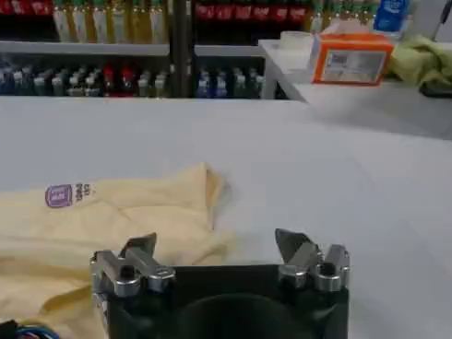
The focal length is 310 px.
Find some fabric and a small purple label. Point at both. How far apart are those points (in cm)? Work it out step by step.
Fabric: pixel (2, 249), depth ≈ 26.2 cm
Small purple label: pixel (57, 195), depth ≈ 32.4 cm
Offset across the image ≈ 4.6 cm
Depth offset = 32.4 − 26.2 = 6.2 cm
Total distance = √(offset across the image² + depth offset²) = √(4.6² + 6.2²) = 7.7 cm
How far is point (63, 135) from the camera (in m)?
0.432
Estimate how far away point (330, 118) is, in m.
0.522
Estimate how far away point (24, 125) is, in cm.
45.5
